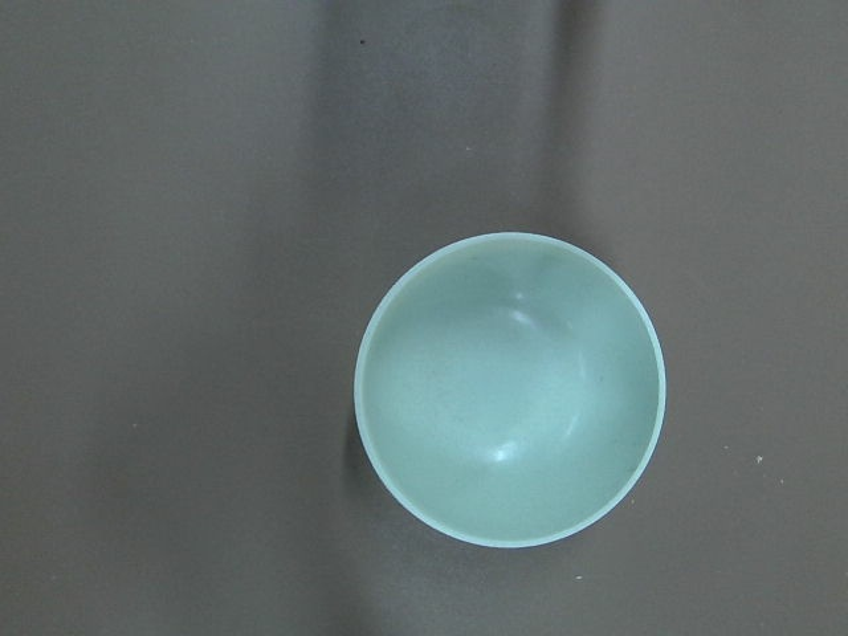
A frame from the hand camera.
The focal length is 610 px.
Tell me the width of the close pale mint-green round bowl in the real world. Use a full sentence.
Measured across, the close pale mint-green round bowl comes to 13.4 cm.

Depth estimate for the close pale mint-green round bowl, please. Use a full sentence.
The close pale mint-green round bowl has a depth from the camera of 31.6 cm.

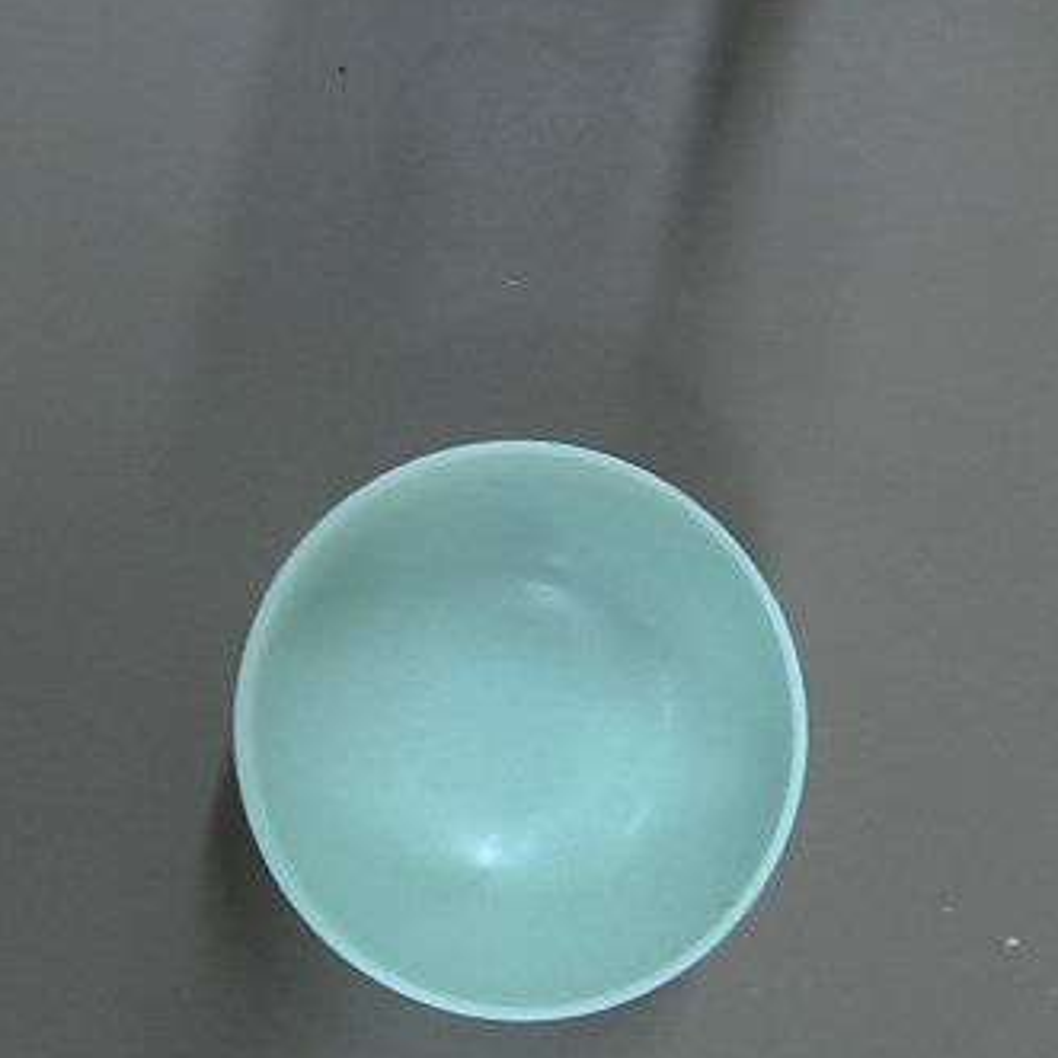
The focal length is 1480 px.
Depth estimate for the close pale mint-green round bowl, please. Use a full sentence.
The close pale mint-green round bowl has a depth from the camera of 40.1 cm.

